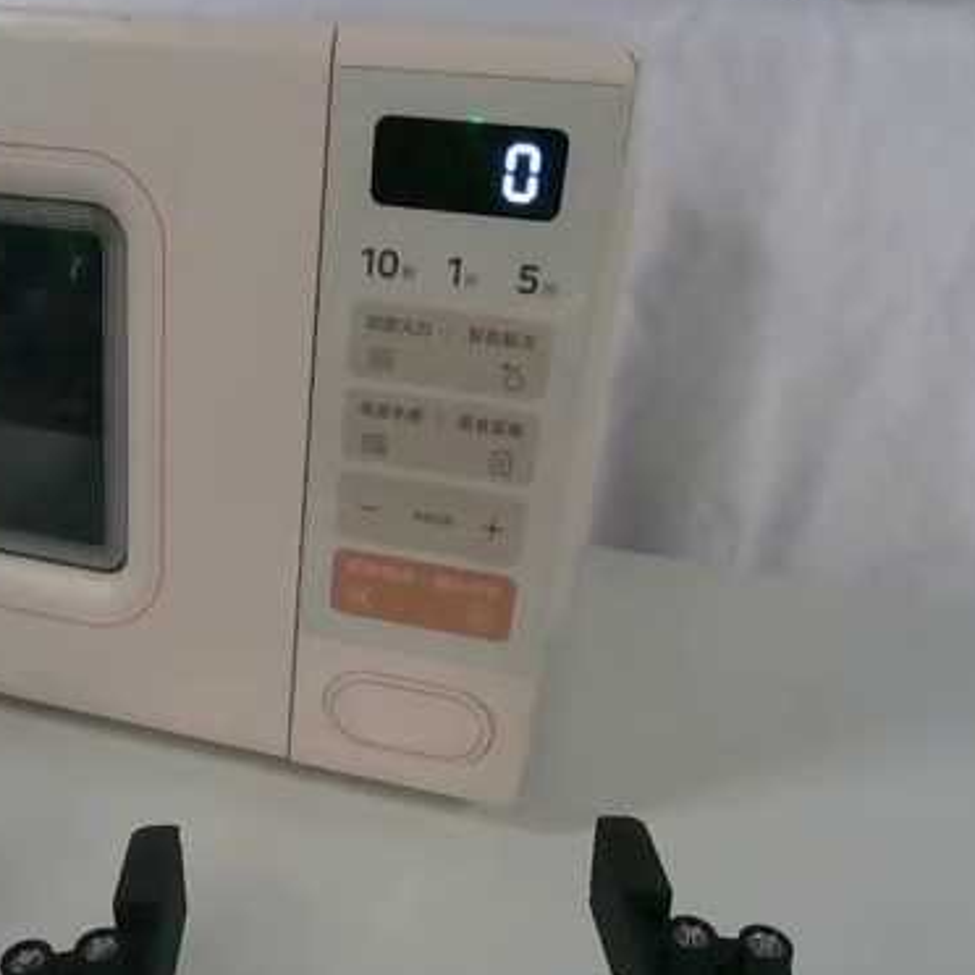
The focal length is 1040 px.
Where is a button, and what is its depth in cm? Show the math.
Location: (407, 719)
Opposite edges: (323, 699), (490, 736)
Apparent size = sqrt((490 - 323)**2 + (736 - 699)**2) = 171 px
Physical size ~ 5.8 cm
Distance from the camera = focal length * physical size / apparent size = 1040 * 5.8 / 171 = 35.3 cm
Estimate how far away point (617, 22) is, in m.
0.594
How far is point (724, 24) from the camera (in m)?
0.576
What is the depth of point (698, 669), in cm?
48.1
